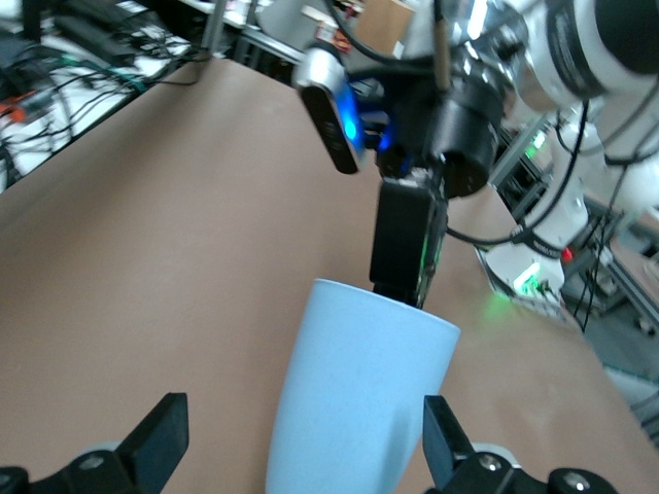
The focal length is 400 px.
**Question:** Relative to my fingertips, how far to the side is the light-blue cup? A rough figure will do. Tell me briefly.
**Answer:** About 3 centimetres right.

**Question:** vertical distance from gripper axis to the light-blue cup (end-effector frame)? A rough figure will do. Tell me briefly.
**Answer:** I'd say 2 centimetres up.

